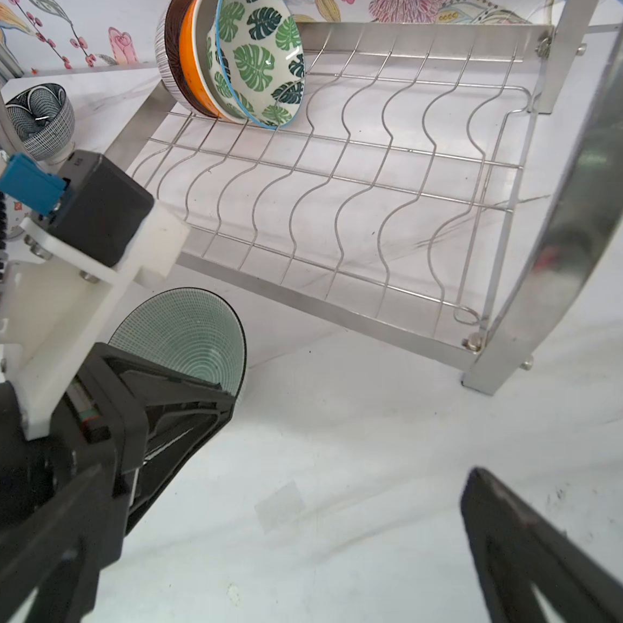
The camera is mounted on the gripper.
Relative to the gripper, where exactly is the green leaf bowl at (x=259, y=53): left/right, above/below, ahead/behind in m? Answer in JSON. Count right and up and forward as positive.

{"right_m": -0.019, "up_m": 0.117, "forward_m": 0.392}

